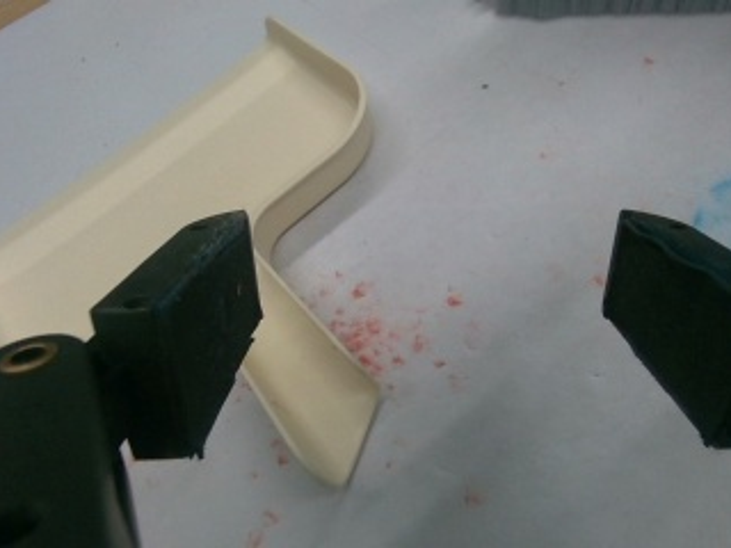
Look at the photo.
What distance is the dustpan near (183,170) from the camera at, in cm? 22.0 cm
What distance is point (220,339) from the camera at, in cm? 9.1 cm
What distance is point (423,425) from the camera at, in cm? 14.2 cm
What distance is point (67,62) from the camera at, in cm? 28.7 cm
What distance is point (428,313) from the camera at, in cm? 15.8 cm
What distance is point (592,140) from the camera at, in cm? 17.3 cm
